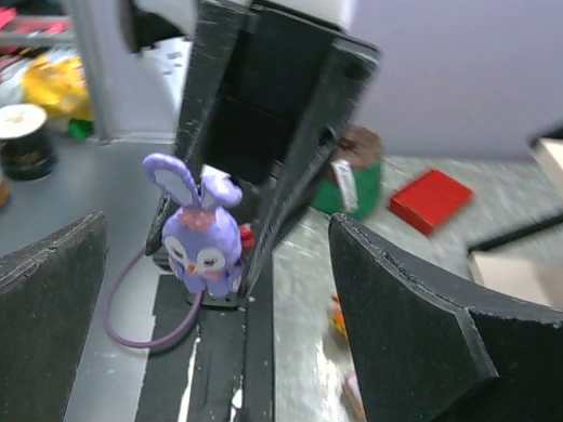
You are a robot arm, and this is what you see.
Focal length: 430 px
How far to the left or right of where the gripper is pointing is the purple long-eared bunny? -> left: 0.007 m
